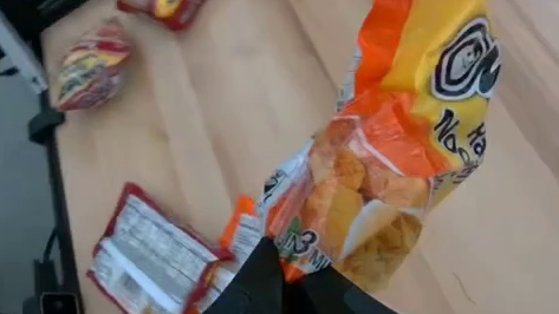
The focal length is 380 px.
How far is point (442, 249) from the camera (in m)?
0.302
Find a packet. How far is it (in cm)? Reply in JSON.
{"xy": [90, 77], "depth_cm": 44.0}
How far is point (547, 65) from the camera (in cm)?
31.1
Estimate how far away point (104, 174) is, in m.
0.448
